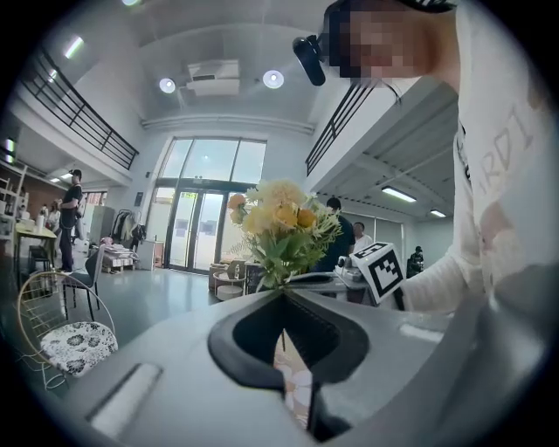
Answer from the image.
Looking at the point at <392, 144> and the point at <253, 178>, the one further back is the point at <253, 178>.
In camera coordinates, the point at <198, 240> has a depth of 3.28m.
From where the picture was taken, the point at <362, 215> is about 3.74m away.
From the viewpoint of this photo, the point at <176, 191> is 3.30m away.
The actual distance between the point at <362, 215> and the point at <176, 191> is close to 5.75m.
From the lens, the point at <202, 168> is about 3.53m away.
The camera sees the point at <185, 189> at a depth of 3.38m.
